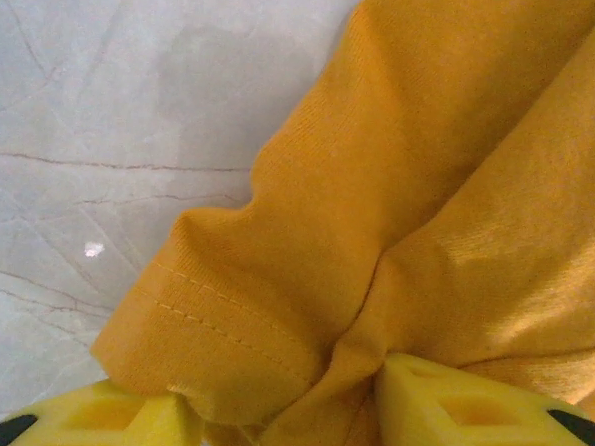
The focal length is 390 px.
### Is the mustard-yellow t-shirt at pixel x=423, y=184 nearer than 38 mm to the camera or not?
no

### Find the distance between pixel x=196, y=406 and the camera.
72 mm

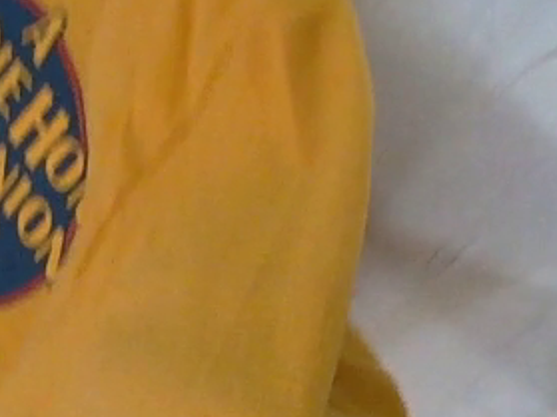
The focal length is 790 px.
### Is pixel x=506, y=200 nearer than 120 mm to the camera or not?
no

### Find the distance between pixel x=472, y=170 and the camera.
260 mm

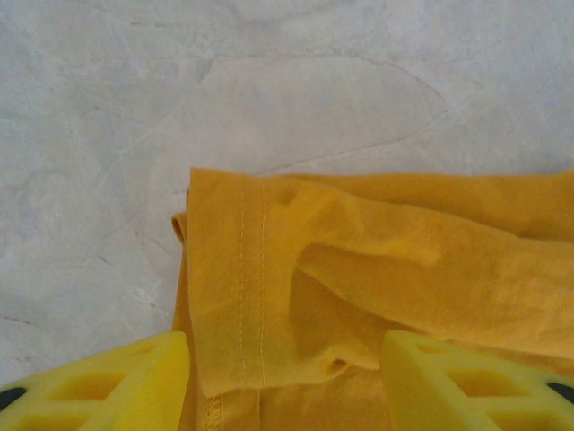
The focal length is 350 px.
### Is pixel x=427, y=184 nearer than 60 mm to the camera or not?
no

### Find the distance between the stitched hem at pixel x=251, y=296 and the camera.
112 mm

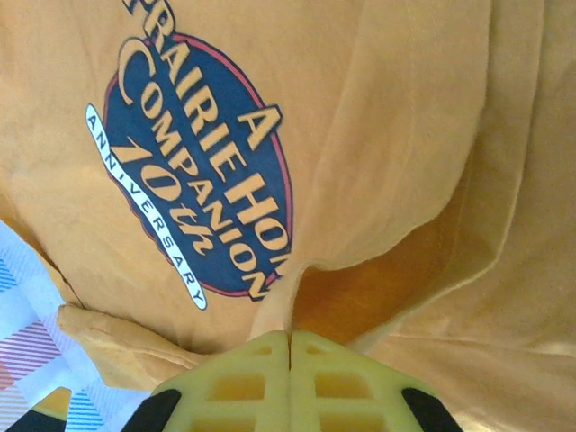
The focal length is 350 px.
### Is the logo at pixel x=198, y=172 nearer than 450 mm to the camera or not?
yes

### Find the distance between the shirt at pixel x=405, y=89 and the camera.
117 mm

